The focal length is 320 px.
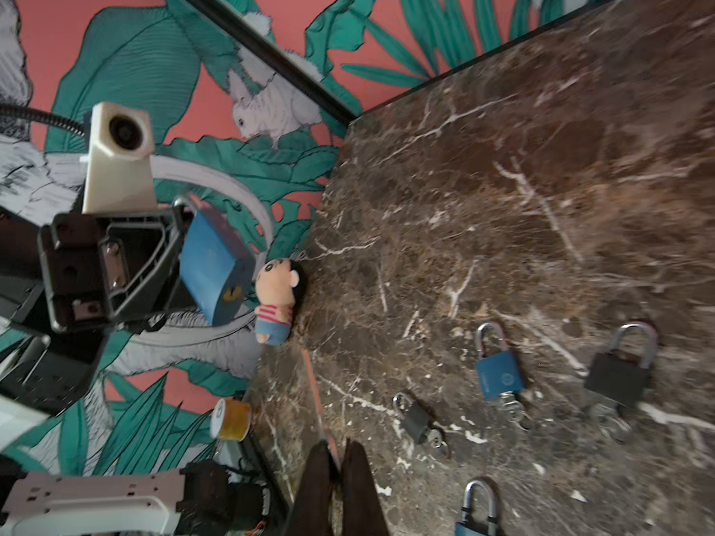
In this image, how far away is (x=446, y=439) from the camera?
0.337m

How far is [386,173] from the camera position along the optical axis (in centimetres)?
60.5

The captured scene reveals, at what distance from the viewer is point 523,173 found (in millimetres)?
382

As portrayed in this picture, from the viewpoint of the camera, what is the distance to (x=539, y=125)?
0.390 metres

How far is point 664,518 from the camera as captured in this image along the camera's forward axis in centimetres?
21.3

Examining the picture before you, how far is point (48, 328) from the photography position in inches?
9.67

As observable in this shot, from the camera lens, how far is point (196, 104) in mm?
669

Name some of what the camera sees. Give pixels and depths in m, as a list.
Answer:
- key (434, 442): 0.338 m
- padlock (215, 265): 0.146 m

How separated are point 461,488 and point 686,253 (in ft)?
0.840

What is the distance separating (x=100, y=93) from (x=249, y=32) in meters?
0.325

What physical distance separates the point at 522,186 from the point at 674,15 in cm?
17.5

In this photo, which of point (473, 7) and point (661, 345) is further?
point (473, 7)

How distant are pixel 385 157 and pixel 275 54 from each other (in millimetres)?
364

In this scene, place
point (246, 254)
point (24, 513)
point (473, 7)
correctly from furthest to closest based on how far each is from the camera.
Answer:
1. point (473, 7)
2. point (24, 513)
3. point (246, 254)

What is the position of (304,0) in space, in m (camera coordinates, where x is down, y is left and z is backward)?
(-0.450, 0.099, -0.584)

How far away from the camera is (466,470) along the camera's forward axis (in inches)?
12.21

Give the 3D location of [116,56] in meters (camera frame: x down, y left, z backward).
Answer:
(-0.375, 0.458, -0.582)

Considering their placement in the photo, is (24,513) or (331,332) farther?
(331,332)
